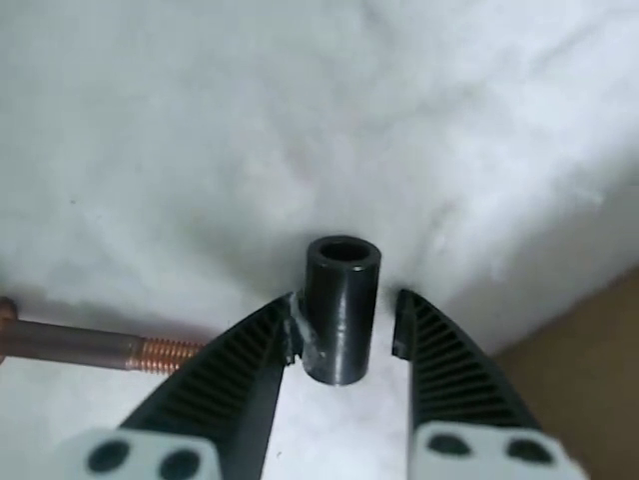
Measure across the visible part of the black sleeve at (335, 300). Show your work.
Physical span ≈ 4.4 cm
Edges: (325, 383), (343, 235)
Span in pixels = √((343 − 325)² + (383 − 235)²) = 149 px
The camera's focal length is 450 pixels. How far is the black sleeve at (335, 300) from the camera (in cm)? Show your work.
Distance from the camera = focal length × physical span ÷ span in pixels = 450 × 4.4 ÷ 149 = 13.3 cm
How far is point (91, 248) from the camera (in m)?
0.14
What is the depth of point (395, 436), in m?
0.18
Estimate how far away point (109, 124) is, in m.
0.13
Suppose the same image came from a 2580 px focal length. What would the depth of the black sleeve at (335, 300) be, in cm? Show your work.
Distance from the camera = focal length × physical span ÷ span in pixels = 2580 × 4.4 ÷ 149 = 76.2 cm
